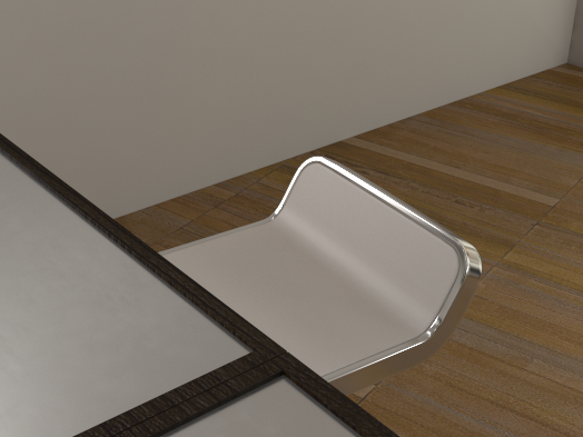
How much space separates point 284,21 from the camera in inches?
130

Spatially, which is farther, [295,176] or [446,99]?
[446,99]

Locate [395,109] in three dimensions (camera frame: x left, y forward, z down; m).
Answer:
(-0.40, 3.87, -0.43)

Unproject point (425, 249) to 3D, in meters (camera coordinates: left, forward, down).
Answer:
(-0.19, 1.46, 0.04)

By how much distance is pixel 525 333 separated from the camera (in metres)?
2.71

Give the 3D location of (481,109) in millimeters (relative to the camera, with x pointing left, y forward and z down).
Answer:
(-765, 4033, -443)

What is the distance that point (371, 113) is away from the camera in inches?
149

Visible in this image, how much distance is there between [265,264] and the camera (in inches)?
61.5

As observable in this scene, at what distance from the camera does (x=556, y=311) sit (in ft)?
9.19

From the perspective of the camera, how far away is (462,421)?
2389mm

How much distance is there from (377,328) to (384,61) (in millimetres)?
2417

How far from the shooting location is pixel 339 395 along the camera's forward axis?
683mm

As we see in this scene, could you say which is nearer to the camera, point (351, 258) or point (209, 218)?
point (351, 258)

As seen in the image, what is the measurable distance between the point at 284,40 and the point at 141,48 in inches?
22.8

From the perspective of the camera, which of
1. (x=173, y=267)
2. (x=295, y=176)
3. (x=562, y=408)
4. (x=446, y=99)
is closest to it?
(x=173, y=267)

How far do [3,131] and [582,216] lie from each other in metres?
1.85

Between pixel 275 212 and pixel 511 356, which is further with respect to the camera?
pixel 511 356

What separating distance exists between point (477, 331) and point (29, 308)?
2076 mm

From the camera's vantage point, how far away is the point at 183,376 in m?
0.70

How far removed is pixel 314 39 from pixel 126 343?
2795 mm

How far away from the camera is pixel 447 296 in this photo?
4.64 feet

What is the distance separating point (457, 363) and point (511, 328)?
0.23 m

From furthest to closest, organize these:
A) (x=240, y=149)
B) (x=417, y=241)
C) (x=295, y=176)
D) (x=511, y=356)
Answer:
1. (x=240, y=149)
2. (x=511, y=356)
3. (x=295, y=176)
4. (x=417, y=241)
